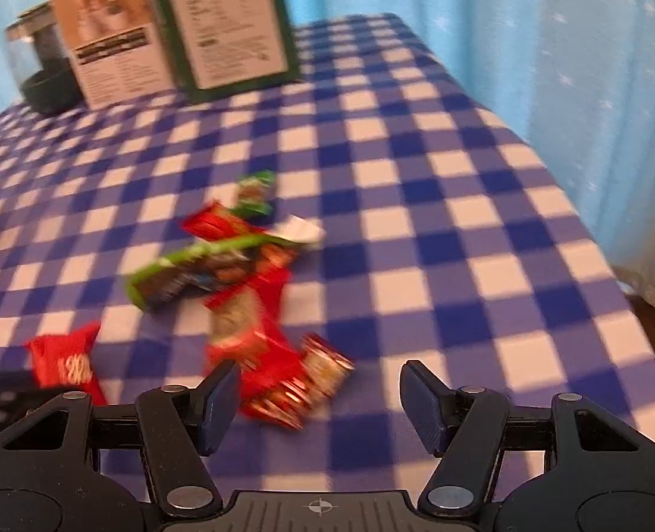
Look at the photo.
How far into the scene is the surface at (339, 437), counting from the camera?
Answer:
185 mm.
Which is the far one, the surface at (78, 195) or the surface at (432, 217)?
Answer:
The surface at (78, 195).
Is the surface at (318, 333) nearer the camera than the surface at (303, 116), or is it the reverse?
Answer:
The surface at (318, 333).
